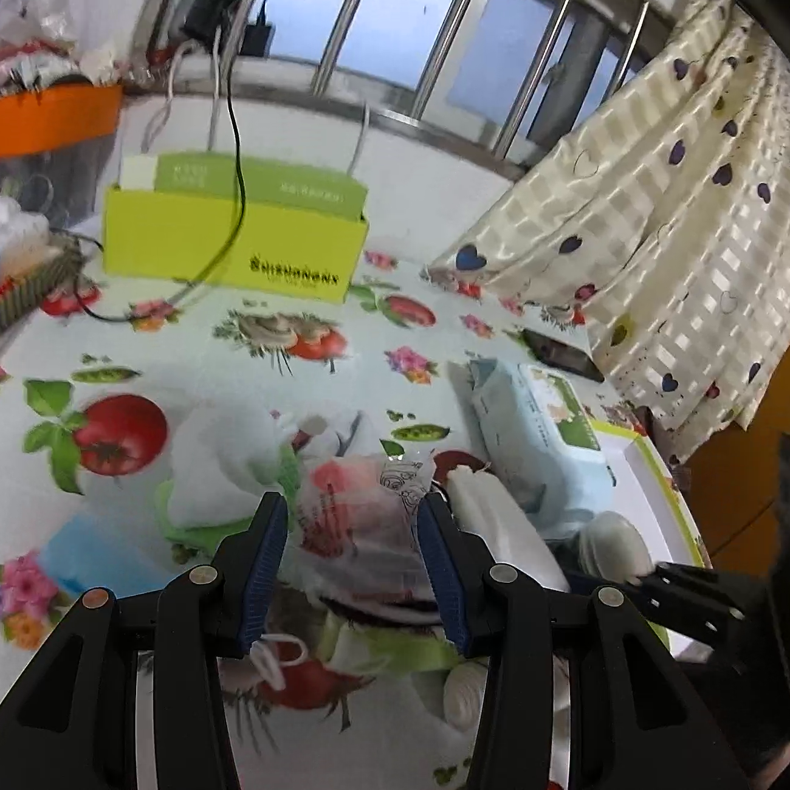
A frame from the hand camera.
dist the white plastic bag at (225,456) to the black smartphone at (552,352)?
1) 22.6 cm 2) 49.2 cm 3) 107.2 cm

2

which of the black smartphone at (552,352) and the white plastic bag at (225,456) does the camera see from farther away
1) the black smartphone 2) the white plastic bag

1

